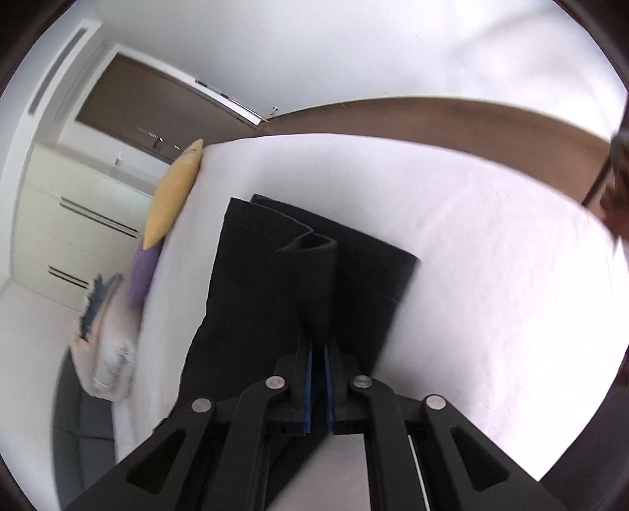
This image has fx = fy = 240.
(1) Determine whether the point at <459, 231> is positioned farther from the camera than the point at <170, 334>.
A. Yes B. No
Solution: B.
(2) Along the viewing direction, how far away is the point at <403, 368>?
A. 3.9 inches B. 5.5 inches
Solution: B.
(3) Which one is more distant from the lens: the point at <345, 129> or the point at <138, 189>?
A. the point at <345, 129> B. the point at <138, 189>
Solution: B.
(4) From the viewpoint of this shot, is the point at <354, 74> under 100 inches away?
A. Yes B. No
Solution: A.
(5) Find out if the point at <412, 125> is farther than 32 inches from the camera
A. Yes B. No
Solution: A.
